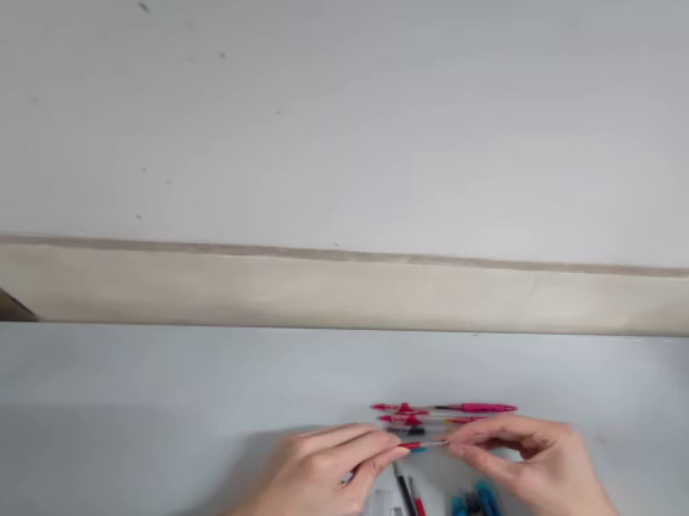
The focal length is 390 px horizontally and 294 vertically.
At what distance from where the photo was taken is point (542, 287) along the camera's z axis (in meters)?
0.403

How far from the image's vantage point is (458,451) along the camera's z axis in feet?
0.815

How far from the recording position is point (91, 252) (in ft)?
1.645

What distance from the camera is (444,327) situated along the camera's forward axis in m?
0.458

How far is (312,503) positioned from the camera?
0.766 ft

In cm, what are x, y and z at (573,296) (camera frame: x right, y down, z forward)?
(25.8, 5.3, 40.1)

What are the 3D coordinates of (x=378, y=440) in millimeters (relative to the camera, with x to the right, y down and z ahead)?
(22, 172, 259)

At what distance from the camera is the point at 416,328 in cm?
46.8

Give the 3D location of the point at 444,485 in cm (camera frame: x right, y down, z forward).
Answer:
(7.9, 25.2, 28.3)

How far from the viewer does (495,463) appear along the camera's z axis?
226mm

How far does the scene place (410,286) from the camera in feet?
1.427

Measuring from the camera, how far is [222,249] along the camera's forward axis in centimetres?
47.8
